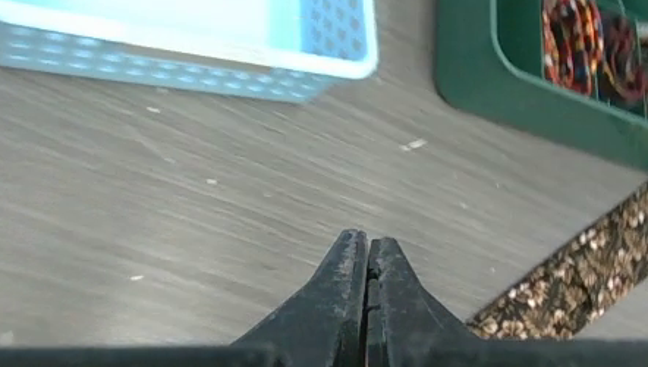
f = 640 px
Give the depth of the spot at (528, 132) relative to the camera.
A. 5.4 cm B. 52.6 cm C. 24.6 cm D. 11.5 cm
B
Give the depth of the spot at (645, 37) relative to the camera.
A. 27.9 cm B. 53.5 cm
B
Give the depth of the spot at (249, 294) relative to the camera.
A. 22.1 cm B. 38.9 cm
B
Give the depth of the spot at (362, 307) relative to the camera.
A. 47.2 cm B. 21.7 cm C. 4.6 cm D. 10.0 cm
D
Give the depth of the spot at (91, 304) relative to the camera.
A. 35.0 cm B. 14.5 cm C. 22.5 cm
A
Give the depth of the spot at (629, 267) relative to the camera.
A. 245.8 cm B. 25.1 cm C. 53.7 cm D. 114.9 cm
C
